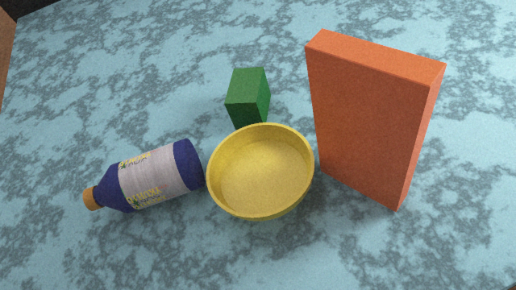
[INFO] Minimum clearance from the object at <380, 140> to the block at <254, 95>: 10.5 cm
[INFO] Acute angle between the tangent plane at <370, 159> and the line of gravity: 0 degrees
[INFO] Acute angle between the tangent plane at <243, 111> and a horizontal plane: 90 degrees
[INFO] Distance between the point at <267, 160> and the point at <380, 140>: 17.3 cm
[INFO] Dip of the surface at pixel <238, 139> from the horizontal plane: 76 degrees
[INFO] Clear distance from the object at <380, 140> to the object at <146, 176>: 14.7 cm
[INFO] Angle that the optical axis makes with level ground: 52 degrees
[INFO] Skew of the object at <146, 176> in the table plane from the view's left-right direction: 15 degrees
